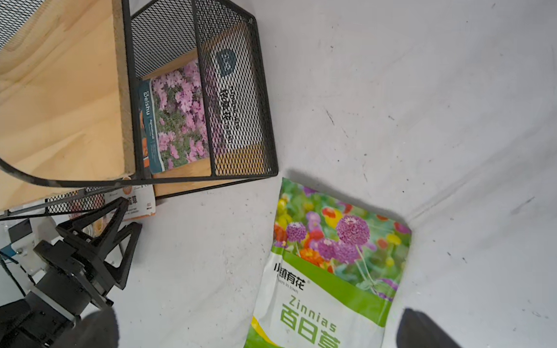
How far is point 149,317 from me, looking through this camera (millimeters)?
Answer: 445
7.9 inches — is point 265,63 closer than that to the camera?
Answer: no
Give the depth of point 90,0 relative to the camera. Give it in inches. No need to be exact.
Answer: 8
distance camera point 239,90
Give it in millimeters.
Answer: 305
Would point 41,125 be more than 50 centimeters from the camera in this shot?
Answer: no
